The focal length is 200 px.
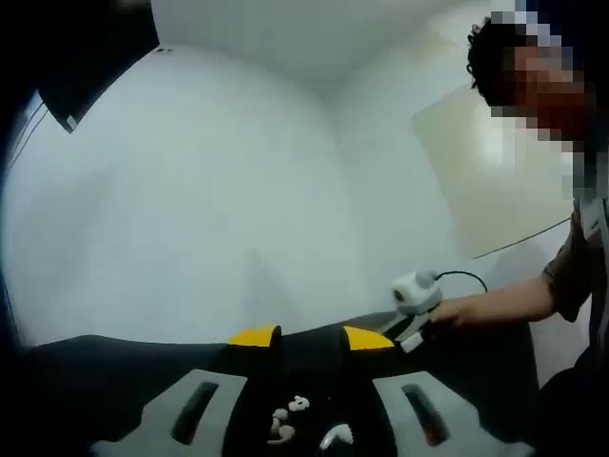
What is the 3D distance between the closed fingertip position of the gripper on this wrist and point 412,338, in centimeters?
20.8

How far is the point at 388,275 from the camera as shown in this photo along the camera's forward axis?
896 mm

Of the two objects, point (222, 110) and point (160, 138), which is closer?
point (160, 138)

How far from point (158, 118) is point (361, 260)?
119.6 cm

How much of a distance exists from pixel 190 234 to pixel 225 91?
2.646 feet

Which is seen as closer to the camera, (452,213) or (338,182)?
(452,213)

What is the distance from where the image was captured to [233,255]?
64.8cm

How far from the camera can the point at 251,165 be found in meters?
0.795

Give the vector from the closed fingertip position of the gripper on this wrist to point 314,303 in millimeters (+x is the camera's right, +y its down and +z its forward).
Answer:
(21, 226, 652)

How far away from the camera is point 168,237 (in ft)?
1.729

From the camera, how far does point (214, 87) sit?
0.782m

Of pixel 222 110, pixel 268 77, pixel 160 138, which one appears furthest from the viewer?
pixel 268 77

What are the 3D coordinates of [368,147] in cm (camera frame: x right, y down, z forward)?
(33.6, -49.6, 103.7)

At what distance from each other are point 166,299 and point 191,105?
33.23 inches

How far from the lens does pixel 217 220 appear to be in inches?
25.45

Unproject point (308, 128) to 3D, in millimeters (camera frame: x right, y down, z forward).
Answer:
(-6, -642, 1099)

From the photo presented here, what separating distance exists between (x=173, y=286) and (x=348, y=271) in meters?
0.745

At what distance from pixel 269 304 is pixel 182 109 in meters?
0.932

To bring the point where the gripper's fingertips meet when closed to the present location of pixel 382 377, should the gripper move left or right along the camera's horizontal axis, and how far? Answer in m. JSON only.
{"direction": "right", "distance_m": 0.029}

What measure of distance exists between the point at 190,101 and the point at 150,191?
0.525m

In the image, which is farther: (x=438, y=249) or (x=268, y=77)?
(x=268, y=77)

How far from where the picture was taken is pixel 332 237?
3.087 feet

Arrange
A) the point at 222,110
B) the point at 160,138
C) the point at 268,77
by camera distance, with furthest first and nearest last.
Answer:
the point at 268,77
the point at 222,110
the point at 160,138

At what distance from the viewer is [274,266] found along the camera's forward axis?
72.8 cm

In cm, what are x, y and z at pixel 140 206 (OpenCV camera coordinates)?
(-55.6, -9.2, 48.1)

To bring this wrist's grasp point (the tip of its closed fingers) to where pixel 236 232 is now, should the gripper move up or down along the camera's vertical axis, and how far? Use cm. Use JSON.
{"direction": "up", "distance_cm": 5.6}

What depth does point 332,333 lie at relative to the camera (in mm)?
591
